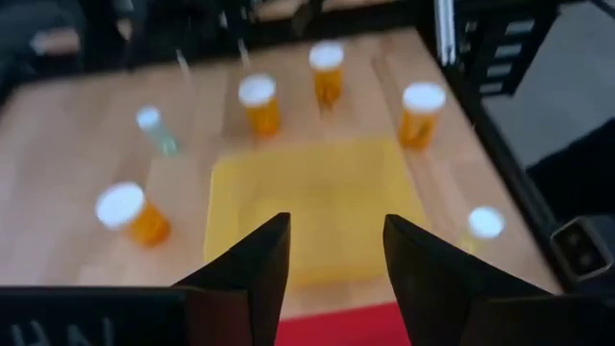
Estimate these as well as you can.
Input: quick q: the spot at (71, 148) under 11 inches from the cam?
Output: no
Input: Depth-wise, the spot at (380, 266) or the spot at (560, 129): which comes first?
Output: In the depth comparison of the spot at (380, 266) and the spot at (560, 129), the closer one is the spot at (380, 266).
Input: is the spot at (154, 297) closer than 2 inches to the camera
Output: yes
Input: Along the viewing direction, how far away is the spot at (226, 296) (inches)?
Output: The camera is separated from the spot at (226, 296) by 1.9 inches.
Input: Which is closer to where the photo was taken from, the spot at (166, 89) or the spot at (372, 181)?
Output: Of the spot at (166, 89) and the spot at (372, 181), the lower depth value goes to the spot at (372, 181).
